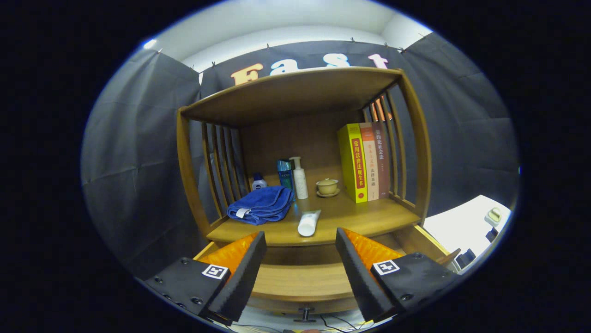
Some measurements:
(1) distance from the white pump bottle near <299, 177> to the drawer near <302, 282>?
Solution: ~40.3 cm
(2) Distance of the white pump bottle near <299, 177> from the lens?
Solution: ~56.1 cm
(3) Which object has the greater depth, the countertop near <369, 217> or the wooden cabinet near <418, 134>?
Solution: The countertop
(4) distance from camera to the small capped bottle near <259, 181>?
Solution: ~59.2 cm
